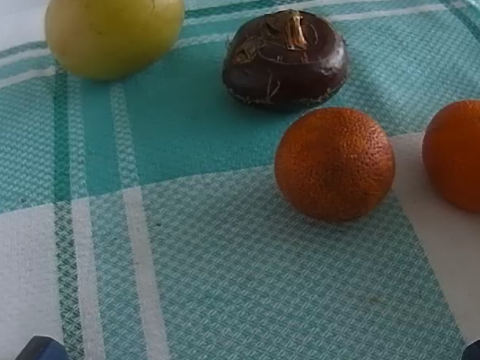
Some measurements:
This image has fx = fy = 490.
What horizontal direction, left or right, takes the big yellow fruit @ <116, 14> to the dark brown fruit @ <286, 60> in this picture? right
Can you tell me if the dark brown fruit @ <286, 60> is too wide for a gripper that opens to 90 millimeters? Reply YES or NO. NO
